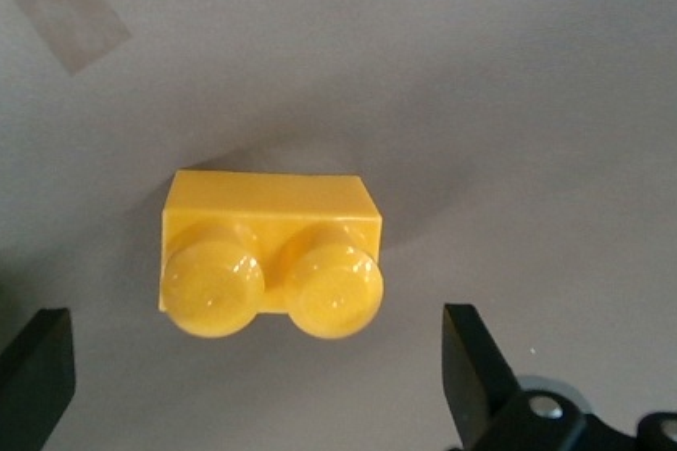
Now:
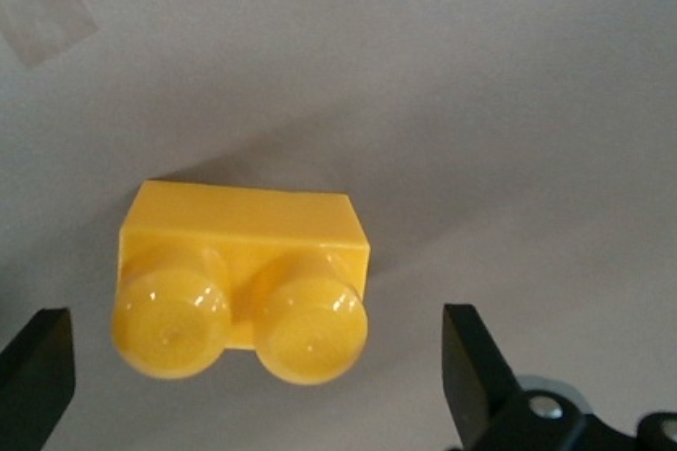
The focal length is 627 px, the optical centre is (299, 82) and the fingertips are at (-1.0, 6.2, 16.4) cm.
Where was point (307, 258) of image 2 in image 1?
[327, 230]
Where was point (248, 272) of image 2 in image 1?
[277, 244]
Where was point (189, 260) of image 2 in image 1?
[225, 234]
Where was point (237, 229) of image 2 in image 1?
[264, 208]
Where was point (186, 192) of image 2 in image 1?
[215, 179]
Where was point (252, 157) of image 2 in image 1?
[273, 144]
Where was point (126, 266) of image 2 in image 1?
[170, 243]
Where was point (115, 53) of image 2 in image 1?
[147, 58]
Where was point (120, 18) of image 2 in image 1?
[150, 26]
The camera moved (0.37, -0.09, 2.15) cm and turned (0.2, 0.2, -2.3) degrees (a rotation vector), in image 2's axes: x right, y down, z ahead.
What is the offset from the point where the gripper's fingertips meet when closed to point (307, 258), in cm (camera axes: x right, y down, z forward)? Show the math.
In image 1: (327, 230)
Lens distortion: small
Without the rotation = (327, 230) rotated by (-0.2, -0.2, 2.3) degrees = (319, 233)
Shift in y = 233 - 258 = -25 px
Pixels from centre = 233 - 82 = 151 px
Depth = (focal length * move down - pixels from centre * move ahead) / shift = (627 * (-0.09) - 151 * 2.15) / (-25) = (-56.43 - 324.65) / (-25) = -381.08 / (-25) = 15.2 cm
Right of the camera = (x - centre x) * depth / focal length = (307 - 299) * 15.2 / 627 = 0.2 cm
Down from the camera = (y - centre y) * depth / focal length = (258 - 82) * 15.2 / 627 = 4.3 cm
From the fingertips = (right, down, depth) - fingertips = (0.2, 4.3, 15.2) - (-1.0, 6.2, 16.4) = (1.2, -1.9, -1.2) cm
Would the fingertips close on that exact spot? no
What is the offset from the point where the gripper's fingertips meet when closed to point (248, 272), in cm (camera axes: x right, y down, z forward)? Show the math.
In image 1: (277, 244)
Lens distortion: small
Without the rotation = (277, 244) rotated by (-0.2, -0.2, 2.3) degrees = (268, 245)
Shift in y = 245 - 272 = -27 px
Pixels from centre = 245 - 82 = 163 px
Depth = (focal length * move down - pixels from centre * move ahead) / shift = (627 * (-0.09) - 163 * 2.15) / (-27) = (-56.43 - 350.45) / (-27) = -406.88 / (-27) = 15.1 cm
Right of the camera = (x - centre x) * depth / focal length = (248 - 299) * 15.1 / 627 = -1.2 cm
Down from the camera = (y - centre y) * depth / focal length = (272 - 82) * 15.1 / 627 = 4.6 cm
From the fingertips = (right, down, depth) - fingertips = (-1.2, 4.6, 15.1) - (-1.0, 6.2, 16.4) = (-0.2, -1.6, -1.3) cm
Would the fingertips close on that exact spot? maybe
